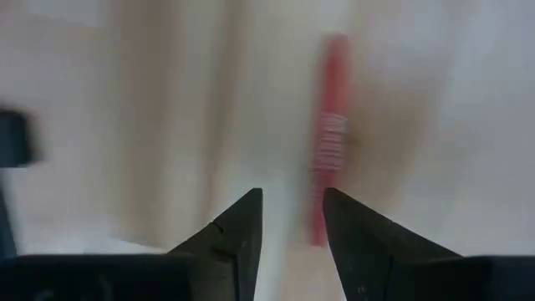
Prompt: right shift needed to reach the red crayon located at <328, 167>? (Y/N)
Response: Y.

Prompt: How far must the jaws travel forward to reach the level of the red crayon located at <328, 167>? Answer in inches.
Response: 0.4

